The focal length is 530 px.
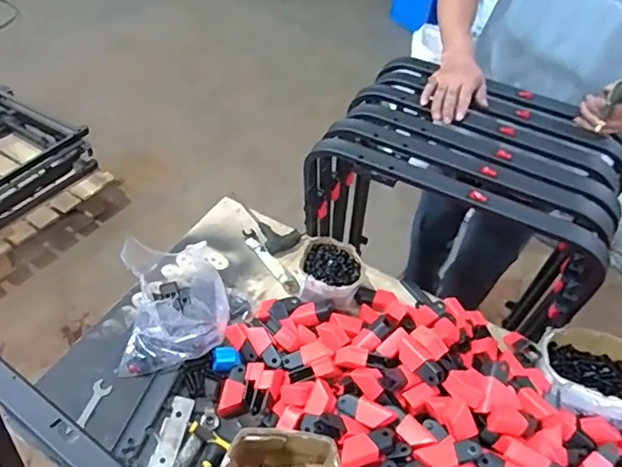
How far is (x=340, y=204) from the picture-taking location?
1.274 m

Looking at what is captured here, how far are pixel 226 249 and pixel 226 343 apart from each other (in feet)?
0.787

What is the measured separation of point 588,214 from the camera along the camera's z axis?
0.888 meters

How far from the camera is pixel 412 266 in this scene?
1884 millimetres

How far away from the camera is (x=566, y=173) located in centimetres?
93.1

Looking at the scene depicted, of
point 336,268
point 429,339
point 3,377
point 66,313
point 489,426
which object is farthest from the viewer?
point 66,313

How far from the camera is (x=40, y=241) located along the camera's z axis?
203.9 cm

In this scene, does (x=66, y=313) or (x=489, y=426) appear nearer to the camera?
(x=489, y=426)

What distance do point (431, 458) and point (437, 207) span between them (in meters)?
1.053

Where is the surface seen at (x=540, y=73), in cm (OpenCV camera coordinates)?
(48.7, -33.9, 119.3)

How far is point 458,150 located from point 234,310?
475 mm

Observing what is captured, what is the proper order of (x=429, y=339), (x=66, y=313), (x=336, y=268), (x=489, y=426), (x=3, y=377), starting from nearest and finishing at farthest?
(x=3, y=377) → (x=489, y=426) → (x=429, y=339) → (x=336, y=268) → (x=66, y=313)

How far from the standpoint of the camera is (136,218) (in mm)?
2246

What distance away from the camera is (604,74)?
1144mm

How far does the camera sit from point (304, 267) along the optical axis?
0.973 m

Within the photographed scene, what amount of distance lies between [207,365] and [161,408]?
0.323ft

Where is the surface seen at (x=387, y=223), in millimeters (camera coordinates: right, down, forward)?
(289, -35, 2067)

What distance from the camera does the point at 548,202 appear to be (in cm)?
86.3

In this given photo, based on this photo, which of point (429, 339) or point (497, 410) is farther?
point (429, 339)

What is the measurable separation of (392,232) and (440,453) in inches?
54.85

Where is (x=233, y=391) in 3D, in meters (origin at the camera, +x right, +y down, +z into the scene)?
(-0.122, 0.248, 0.804)

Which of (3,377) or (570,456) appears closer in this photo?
(3,377)

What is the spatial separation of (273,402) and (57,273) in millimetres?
1426
